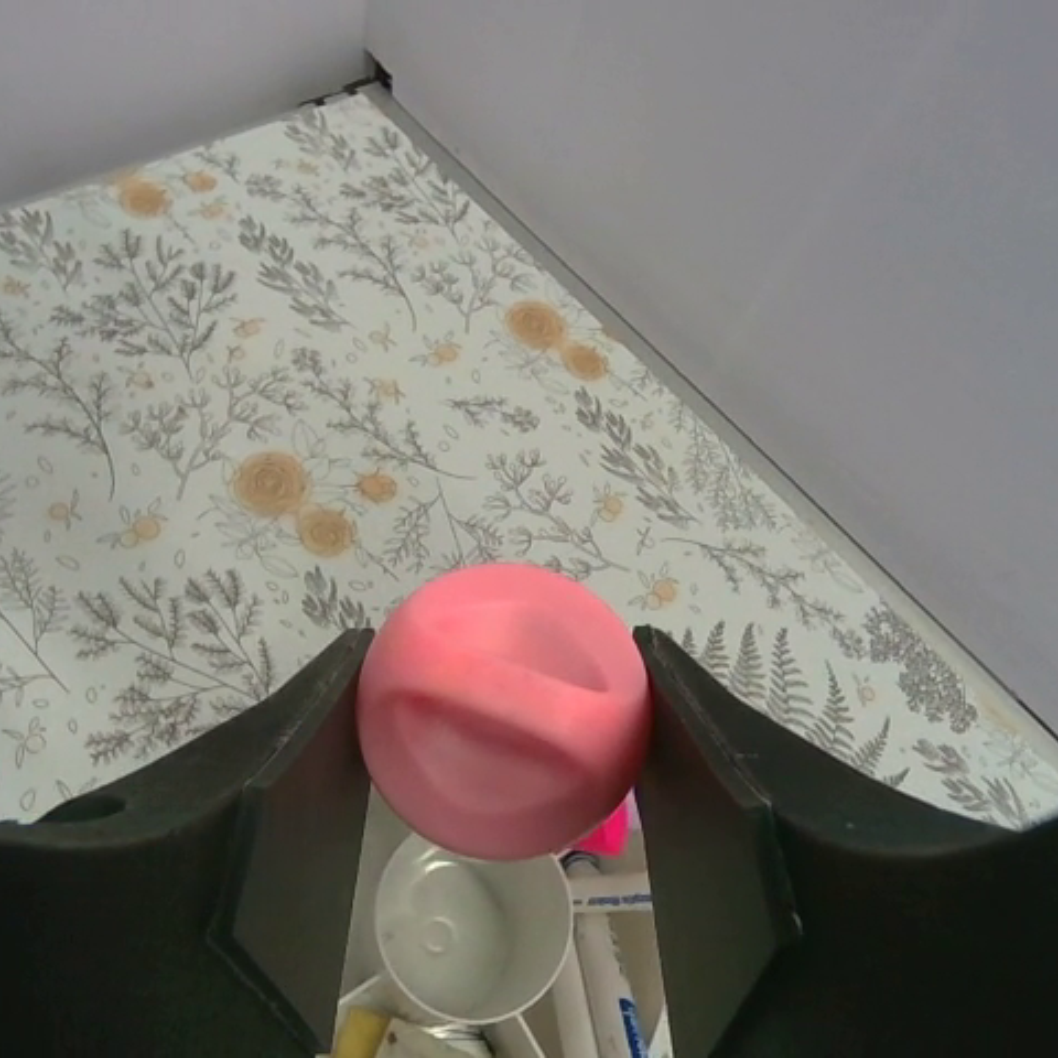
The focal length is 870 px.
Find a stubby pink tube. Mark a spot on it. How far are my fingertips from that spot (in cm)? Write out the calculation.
Where the fingertips would meet: pixel (506, 650), depth: about 14.9 cm
Stubby pink tube: pixel (501, 693), depth: about 12.2 cm
Forward = object depth - fingertip depth = 12.2 - 14.9 = -2.7 cm
Right of the fingertips: about 0.0 cm
Down from the fingertips: about 0.3 cm
Total distance = sqrt(forward^2 + right^2 + down^2) = sqrt((-2.7)^2 + 0.0^2 + 0.3^2) = 2.7 cm
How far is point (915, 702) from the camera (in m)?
0.477
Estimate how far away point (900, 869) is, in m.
0.045
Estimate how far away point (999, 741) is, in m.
0.475
